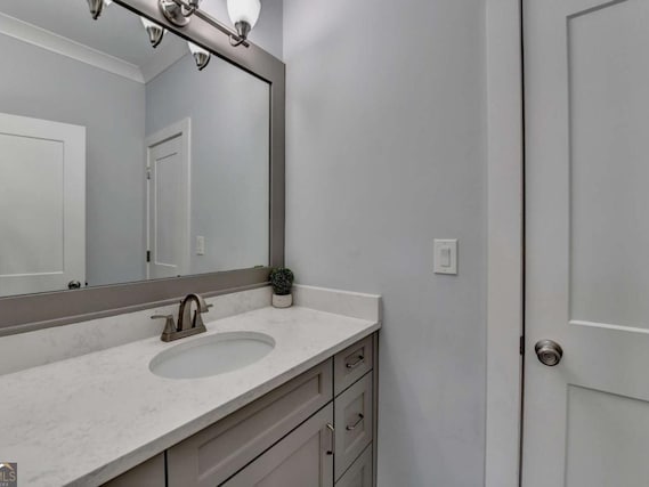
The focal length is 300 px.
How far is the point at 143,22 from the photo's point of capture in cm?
99

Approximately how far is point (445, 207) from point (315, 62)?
902 mm

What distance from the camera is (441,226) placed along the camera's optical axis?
106 cm

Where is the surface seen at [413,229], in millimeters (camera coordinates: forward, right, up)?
(1114, 323, 50)

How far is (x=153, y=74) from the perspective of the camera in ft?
3.46

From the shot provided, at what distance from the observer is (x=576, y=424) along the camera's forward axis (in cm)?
87

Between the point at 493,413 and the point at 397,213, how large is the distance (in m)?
0.71

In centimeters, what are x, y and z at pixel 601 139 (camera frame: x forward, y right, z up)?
(83, 73, 27)

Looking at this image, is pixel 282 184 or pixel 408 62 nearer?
pixel 408 62

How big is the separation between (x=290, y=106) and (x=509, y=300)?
125 centimetres

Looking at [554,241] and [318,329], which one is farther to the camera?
[318,329]

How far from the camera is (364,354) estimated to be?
1.14 meters

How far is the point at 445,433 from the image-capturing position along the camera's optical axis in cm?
106

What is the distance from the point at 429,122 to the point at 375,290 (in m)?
0.65

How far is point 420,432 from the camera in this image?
1.11 meters

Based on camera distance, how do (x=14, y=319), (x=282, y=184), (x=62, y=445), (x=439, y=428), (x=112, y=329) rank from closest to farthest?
(x=62, y=445), (x=14, y=319), (x=112, y=329), (x=439, y=428), (x=282, y=184)

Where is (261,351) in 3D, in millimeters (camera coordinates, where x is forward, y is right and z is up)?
(1047, -225, -384)

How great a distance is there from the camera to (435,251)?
1.07 metres

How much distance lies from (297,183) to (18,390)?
116cm

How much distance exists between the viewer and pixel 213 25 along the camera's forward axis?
1175 millimetres

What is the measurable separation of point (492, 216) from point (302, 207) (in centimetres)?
79

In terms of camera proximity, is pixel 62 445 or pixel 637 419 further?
pixel 637 419

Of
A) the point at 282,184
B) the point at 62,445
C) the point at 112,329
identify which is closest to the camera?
the point at 62,445
